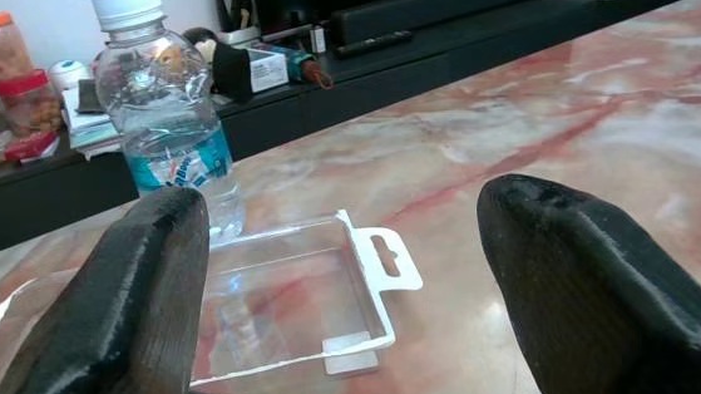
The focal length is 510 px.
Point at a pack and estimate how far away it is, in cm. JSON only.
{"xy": [263, 309], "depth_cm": 22.9}
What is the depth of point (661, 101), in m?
0.34
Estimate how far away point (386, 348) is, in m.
0.20
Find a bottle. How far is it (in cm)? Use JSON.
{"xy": [171, 113], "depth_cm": 23.4}
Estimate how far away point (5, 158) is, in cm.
93.2
